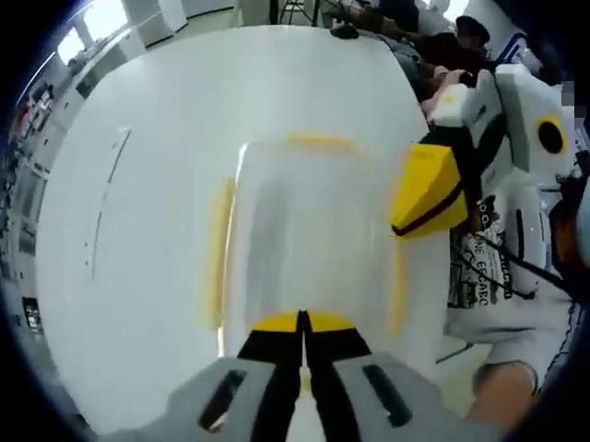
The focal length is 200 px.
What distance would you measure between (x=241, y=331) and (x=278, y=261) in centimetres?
9.2

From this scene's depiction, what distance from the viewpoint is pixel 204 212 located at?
0.211 meters

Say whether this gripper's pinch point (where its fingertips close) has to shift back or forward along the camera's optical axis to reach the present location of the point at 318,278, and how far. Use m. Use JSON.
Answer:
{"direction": "forward", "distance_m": 0.076}

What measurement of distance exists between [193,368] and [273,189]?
0.253 metres

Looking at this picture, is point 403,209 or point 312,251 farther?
point 312,251

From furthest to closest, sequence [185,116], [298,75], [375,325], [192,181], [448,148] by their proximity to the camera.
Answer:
[298,75] > [185,116] > [192,181] > [375,325] > [448,148]

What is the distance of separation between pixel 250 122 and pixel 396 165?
213 millimetres

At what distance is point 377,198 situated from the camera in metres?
0.226

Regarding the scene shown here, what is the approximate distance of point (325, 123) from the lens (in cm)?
24.8

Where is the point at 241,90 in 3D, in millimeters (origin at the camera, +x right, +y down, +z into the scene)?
(-95, -214, 260)

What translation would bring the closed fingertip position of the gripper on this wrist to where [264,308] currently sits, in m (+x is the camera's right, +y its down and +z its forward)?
(-0.035, 0.043, 0.066)

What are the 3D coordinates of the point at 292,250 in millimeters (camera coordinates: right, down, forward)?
(-7, 32, 206)

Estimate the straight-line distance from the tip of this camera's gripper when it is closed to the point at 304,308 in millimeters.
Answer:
81

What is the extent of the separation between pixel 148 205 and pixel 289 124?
0.739 feet

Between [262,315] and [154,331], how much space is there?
158 mm

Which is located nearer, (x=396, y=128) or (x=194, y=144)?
(x=194, y=144)

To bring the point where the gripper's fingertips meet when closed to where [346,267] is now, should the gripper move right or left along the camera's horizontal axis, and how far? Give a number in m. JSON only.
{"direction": "right", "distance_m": 0.054}

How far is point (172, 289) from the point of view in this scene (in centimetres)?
18.7

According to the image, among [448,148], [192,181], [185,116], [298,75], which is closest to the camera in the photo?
[448,148]

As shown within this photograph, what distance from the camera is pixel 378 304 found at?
19.6 centimetres

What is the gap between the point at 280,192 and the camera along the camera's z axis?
22.1cm

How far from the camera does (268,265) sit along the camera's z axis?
20.1cm

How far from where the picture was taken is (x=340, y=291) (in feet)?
0.651

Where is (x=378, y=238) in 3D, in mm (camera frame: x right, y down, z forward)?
(93, 21, 214)

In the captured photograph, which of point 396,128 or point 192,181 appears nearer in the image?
point 192,181

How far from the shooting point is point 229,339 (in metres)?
0.178

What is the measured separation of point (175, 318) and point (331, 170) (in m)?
0.266
